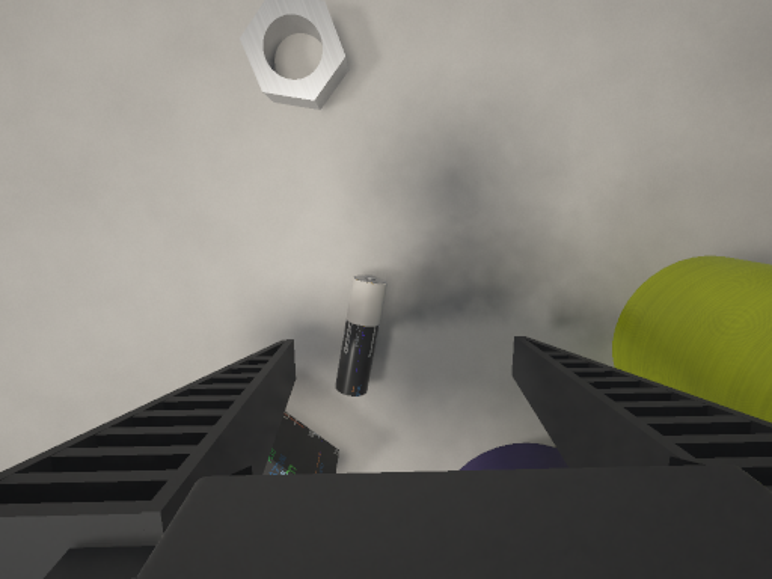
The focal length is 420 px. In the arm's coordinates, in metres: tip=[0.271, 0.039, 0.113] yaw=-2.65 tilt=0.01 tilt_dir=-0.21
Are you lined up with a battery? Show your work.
Battery: pixel (361, 335)
Going straight down, the gripper lands at: (399, 328)
Gap right in the picture ≈ -0.016 m
Gap up in the picture ≈ 0.002 m
Picture right, in the arm's axes = (cos(yaw), sin(yaw)) = (cos(-2.65), sin(-2.65)) = (-0.882, -0.472)
Picture up, in the arm's axes = (-sin(yaw), cos(yaw)) = (0.472, -0.882)
Move = gap right · picture right + gap up · picture up = -0.016 · (-0.882, -0.472) + 0.002 · (0.472, -0.882) = (0.015, 0.006) m
Target = tip + move = (0.271, 0.039) + (0.015, 0.006) = (0.286, 0.045) m
Length of the move = √(0.015² + 0.006²) = 0.016 m
Lined up (within 0.02 m)? 0.016 < 0.02, so yes
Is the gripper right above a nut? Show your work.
Nut: pixel (281, 27)
Going straight down, the gripper lands at: (399, 328)
Gap right in the picture ≈ -0.043 m
Gap up in the picture ≈ 0.117 m
Picture right, in the arm's axes = (cos(yaw), sin(yaw)) = (cos(-2.65), sin(-2.65)) = (-0.882, -0.472)
Picture up, in the arm's axes = (-sin(yaw), cos(yaw)) = (0.472, -0.882)
Move = gap right · picture right + gap up · picture up = -0.043 · (-0.882, -0.472) + 0.117 · (0.472, -0.882) = (0.093, -0.083) m
Target = tip + move = (0.271, 0.039) + (0.093, -0.083) = (0.364, -0.044) m
Length of the move = √(0.093² + (-0.083)²) = 0.125 m
Lined up (within 0.02 m)? 0.125 ≥ 0.02, so no
